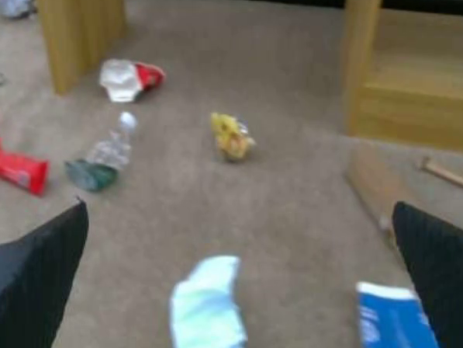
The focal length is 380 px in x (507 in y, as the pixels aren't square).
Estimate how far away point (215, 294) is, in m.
0.478
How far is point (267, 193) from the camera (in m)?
0.677
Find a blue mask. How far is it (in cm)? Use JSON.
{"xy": [207, 314], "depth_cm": 47.9}
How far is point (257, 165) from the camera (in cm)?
73.0
